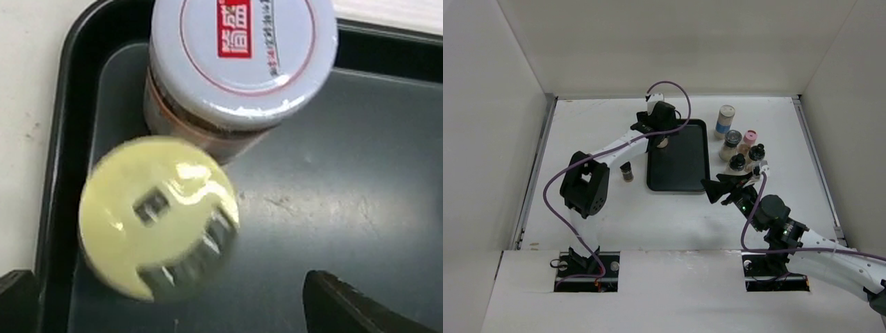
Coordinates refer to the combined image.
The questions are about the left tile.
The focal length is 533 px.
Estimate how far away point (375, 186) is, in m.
0.28
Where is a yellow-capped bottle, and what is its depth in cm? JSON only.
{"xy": [158, 220], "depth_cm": 15.4}
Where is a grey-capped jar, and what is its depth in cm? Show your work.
Position in the image: (244, 26)
Edge pixels: (153, 12), (321, 84)
Span in the image = sqrt((321 - 153)^2 + (84 - 12)^2) = 183 px
Actual span: about 5.9 cm
Depth = focal length * actual span / span in the image = 533 * 5.9 / 183 = 17.2 cm
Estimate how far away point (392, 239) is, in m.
0.28
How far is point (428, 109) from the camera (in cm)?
28.0
